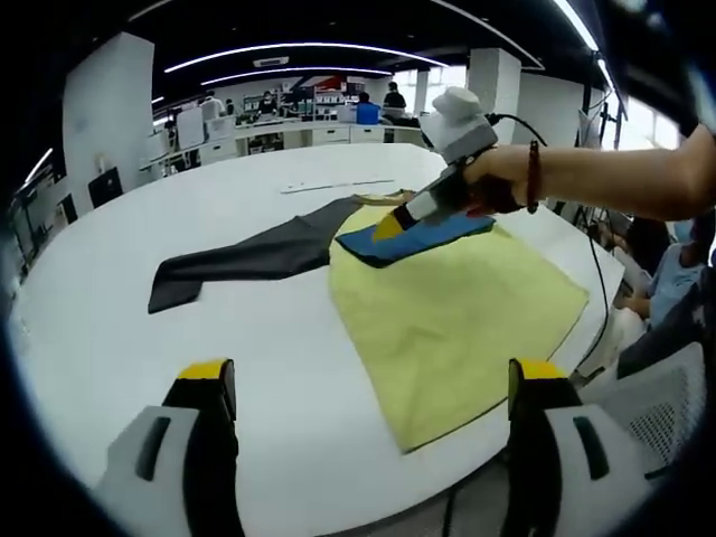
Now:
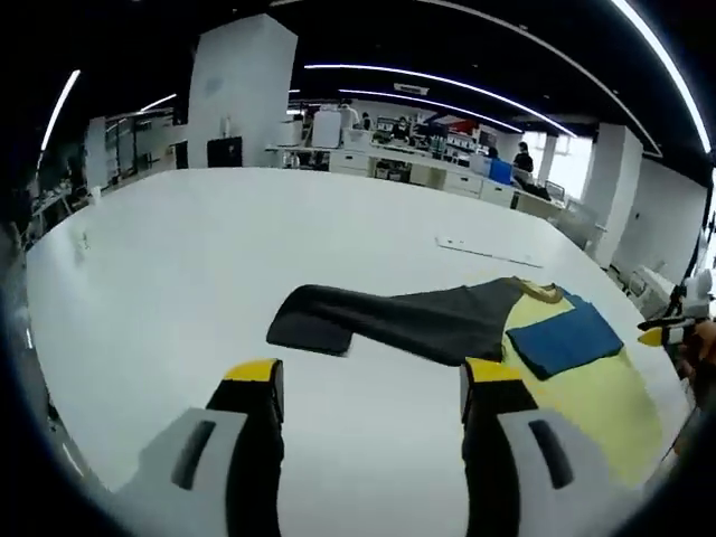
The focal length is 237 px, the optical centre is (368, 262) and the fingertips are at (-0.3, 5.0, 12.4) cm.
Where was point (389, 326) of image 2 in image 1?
[227, 266]
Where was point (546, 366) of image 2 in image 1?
[380, 254]
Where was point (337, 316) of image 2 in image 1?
[188, 274]
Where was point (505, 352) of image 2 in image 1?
[331, 254]
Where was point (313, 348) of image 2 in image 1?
[176, 303]
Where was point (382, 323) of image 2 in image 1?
[221, 267]
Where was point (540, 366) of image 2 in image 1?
[372, 256]
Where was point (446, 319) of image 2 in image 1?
[276, 246]
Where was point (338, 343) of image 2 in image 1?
[191, 293]
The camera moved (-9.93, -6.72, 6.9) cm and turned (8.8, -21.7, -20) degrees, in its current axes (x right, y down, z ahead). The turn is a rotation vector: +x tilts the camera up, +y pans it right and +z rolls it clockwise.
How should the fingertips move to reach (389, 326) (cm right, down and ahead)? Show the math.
Match in image 1: (227, 266)
Lens distortion: too large to triangulate
Estimated depth ≈ 26.2 cm
Right of the camera ≈ 2.4 cm
Down from the camera ≈ 7.3 cm
From the fingertips = (right, down, depth) - fingertips = (2.4, 7.3, 26.2) - (-0.3, 5.0, 12.4) = (2.7, 2.3, 13.8) cm
Between the fingers? no
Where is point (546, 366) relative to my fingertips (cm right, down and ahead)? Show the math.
Match in image 1: (380, 254)
Lens distortion: too large to triangulate
Estimated depth ≈ 21.5 cm
Right of the camera ≈ 22.6 cm
Down from the camera ≈ 13.2 cm
From the fingertips = (right, down, depth) - fingertips = (22.6, 13.2, 21.5) - (-0.3, 5.0, 12.4) = (22.9, 8.2, 9.1) cm
Between the fingers? no
